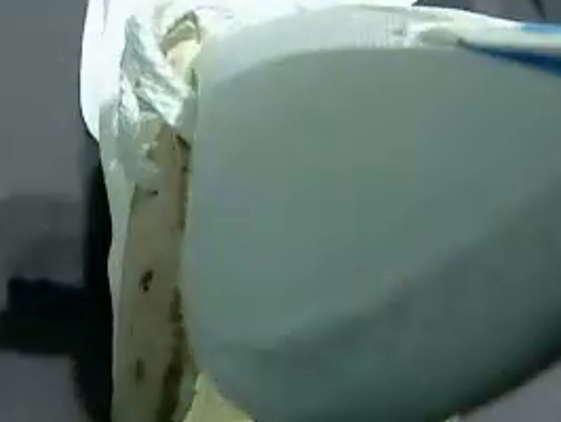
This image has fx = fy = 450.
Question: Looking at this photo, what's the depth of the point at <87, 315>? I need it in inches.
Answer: about 6.2 in

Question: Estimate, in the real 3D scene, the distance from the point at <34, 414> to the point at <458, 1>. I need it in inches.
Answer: about 11.8 in

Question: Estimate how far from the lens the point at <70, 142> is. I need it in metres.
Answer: about 0.158 m

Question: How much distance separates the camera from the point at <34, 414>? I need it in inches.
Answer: about 5.9 in

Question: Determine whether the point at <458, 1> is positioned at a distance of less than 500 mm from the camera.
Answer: yes

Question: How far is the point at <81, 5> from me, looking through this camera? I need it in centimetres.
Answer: about 16.1 cm

